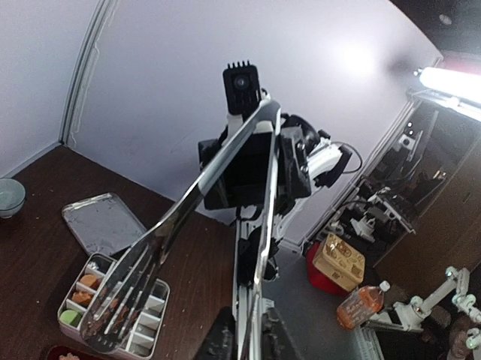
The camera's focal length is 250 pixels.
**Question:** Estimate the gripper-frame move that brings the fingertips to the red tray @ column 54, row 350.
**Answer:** 32.7 centimetres to the left, 28.0 centimetres down, 7.5 centimetres forward

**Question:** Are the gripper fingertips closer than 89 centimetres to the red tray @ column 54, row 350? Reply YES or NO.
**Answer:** YES

